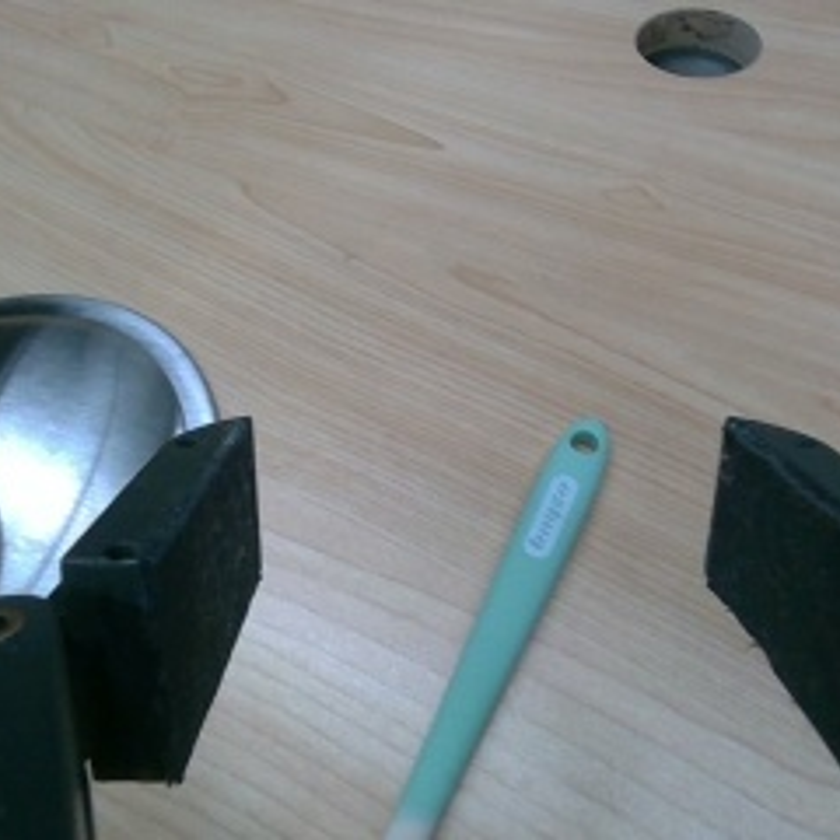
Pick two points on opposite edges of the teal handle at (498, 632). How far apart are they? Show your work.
Actual span: about 1.4 cm
Edges: (473, 621), (527, 645)
Apparent span = sqrt((527 - 473)^2 + (645 - 621)^2) = 59 px
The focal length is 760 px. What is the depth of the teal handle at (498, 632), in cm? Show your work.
Depth = focal length * actual span / apparent span = 760 * 1.4 / 59 = 18.0 cm
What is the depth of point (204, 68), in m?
0.323
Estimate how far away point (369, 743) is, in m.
0.172
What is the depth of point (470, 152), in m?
0.279
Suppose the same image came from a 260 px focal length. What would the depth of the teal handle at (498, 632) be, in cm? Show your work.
Depth = focal length * actual span / apparent span = 260 * 1.4 / 59 = 6.2 cm
